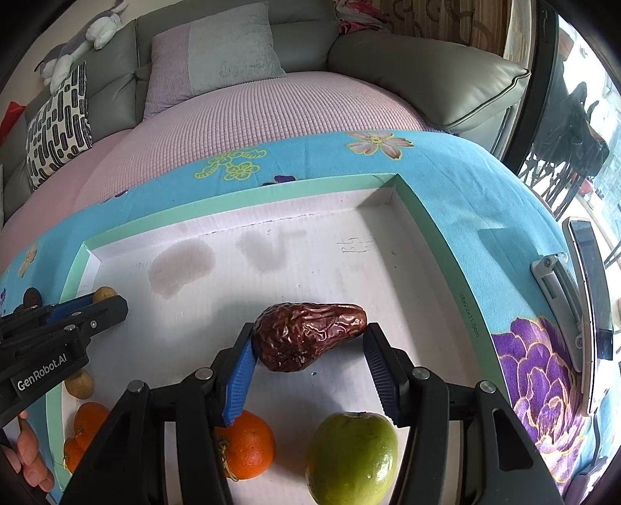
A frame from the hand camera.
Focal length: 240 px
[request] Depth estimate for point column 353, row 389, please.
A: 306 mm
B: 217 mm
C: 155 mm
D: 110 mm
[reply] D
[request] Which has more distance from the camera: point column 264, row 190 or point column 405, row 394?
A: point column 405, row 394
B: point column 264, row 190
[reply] B
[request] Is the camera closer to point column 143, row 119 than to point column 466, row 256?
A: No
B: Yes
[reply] A
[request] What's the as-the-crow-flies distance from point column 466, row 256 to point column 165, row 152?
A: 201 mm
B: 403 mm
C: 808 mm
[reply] B
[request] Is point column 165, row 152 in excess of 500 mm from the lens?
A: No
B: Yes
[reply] A
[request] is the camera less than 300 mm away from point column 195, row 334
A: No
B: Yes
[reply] B
